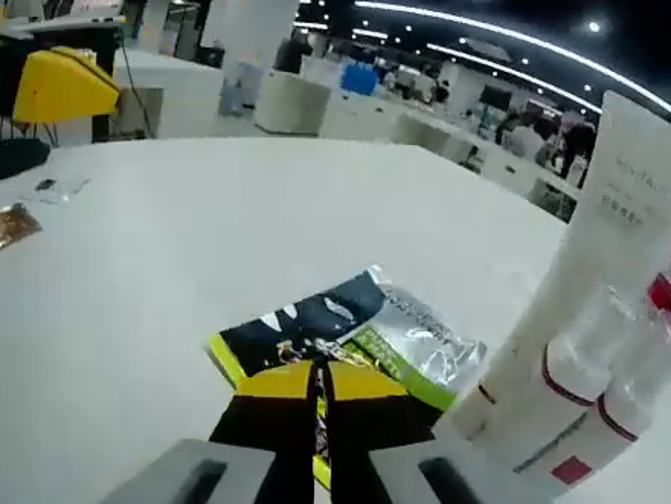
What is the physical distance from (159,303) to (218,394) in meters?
0.078

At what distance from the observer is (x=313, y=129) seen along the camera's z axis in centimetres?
388.5

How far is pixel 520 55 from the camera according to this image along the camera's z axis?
410.3 cm

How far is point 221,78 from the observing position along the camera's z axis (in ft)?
5.714

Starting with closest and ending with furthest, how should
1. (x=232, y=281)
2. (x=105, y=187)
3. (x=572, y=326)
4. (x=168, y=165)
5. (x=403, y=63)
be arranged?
(x=572, y=326)
(x=232, y=281)
(x=105, y=187)
(x=168, y=165)
(x=403, y=63)

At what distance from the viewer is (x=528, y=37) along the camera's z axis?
310.7 cm

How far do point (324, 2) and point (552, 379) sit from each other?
22.019 ft

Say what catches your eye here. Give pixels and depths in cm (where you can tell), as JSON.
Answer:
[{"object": "small brown packet", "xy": [5, 226]}, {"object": "clear scrap", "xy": [60, 188]}, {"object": "white table", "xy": [101, 323], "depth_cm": 15.9}, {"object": "tall white tube", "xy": [627, 216]}]

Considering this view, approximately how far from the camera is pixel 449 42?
4.606 metres

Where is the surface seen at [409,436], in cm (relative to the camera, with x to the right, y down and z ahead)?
(1.9, 4.7, 7.1)

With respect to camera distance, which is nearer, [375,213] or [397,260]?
[397,260]

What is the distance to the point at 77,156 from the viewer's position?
1.027 feet

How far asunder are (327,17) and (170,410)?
6.631 metres

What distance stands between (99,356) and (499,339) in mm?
304

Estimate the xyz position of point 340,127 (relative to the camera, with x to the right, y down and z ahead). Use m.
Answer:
(0.057, -1.156, 2.857)

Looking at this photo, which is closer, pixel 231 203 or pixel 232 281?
pixel 232 281

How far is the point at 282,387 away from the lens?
0.095 m

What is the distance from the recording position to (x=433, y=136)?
9.791ft
